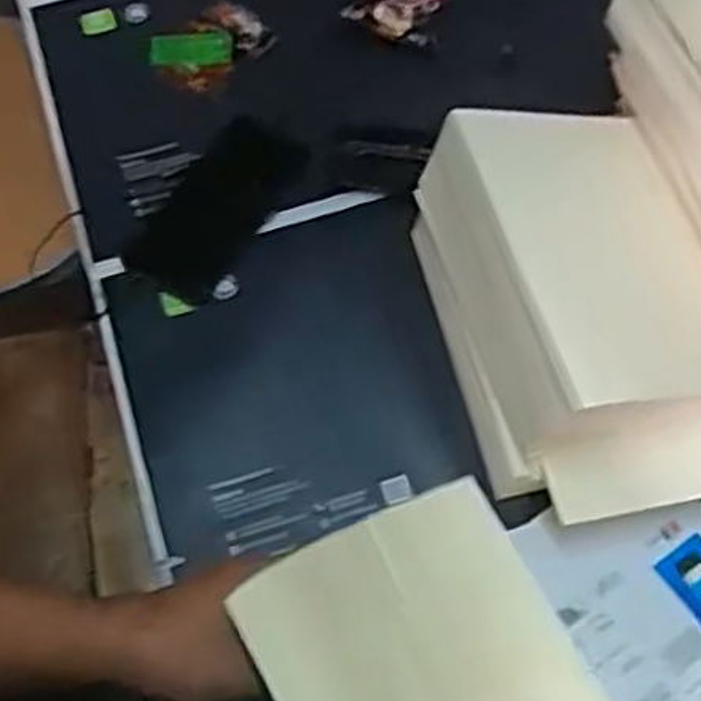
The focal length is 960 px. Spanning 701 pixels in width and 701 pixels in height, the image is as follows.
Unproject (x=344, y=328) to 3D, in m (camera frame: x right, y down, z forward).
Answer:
(-0.004, -0.016, 0.699)

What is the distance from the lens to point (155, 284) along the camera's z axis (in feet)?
2.342

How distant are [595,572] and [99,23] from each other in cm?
60.6

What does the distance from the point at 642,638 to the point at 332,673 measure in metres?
0.236

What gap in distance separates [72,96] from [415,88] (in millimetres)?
290

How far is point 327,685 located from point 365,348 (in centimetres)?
29.2

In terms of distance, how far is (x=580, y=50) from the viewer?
2.483 feet

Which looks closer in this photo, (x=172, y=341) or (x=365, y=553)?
(x=365, y=553)

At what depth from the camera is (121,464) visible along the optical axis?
0.808 m

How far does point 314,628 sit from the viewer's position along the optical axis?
0.455 m

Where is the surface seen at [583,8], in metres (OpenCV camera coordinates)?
(0.190, -0.280, 0.777)

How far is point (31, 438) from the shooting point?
81.9 cm

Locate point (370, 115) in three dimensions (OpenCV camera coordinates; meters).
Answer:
(0.016, -0.187, 0.757)

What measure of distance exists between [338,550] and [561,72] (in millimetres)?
464

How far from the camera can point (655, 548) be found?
0.613 meters

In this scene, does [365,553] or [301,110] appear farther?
[301,110]

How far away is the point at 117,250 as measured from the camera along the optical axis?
2.387 ft

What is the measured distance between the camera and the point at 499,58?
0.772 meters

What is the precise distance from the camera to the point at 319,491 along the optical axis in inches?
25.32

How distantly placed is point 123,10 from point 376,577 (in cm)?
57.6
